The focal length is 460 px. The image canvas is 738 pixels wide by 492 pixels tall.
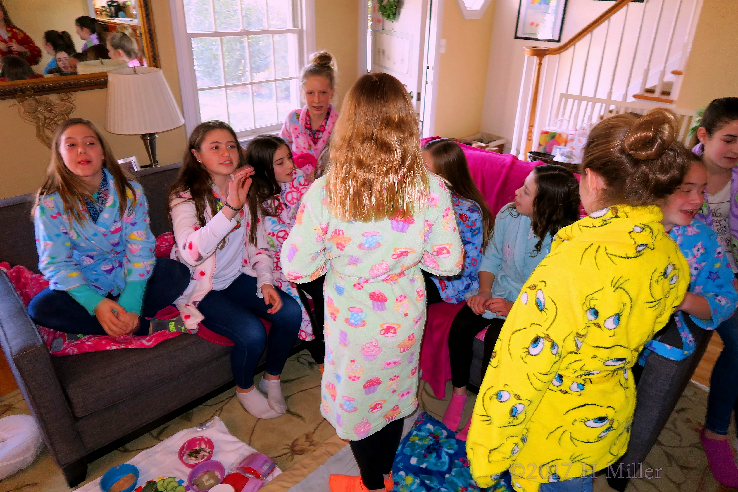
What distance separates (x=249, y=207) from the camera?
205 cm

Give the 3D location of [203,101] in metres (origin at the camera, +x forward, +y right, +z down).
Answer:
(3.53, -1.28, -1.12)

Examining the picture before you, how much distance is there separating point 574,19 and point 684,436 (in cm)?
427

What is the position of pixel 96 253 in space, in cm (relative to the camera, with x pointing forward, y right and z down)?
(182, -109, 3)

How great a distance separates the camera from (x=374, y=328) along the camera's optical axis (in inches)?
49.0

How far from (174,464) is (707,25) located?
4.55 m

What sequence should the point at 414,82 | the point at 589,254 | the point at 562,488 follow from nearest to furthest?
the point at 589,254 → the point at 562,488 → the point at 414,82

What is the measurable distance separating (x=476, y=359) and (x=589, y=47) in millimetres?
3474

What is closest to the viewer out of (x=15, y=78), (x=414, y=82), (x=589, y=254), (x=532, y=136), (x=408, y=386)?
(x=589, y=254)

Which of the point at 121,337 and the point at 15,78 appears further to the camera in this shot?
the point at 15,78

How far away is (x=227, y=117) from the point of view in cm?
370

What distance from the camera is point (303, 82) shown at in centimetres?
268

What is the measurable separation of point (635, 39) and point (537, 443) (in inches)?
183

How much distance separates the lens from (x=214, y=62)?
349 cm

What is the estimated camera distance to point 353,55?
431 cm

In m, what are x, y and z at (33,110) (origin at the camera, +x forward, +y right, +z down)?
(2.65, -1.95, -0.79)

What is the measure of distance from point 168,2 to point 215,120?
1.72m

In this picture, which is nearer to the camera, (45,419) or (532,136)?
(45,419)

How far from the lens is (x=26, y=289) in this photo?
72.3 inches

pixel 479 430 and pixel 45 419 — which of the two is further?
pixel 45 419

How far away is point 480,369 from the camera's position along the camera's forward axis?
2008 mm

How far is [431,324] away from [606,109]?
3278 mm

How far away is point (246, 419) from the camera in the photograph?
2.02m
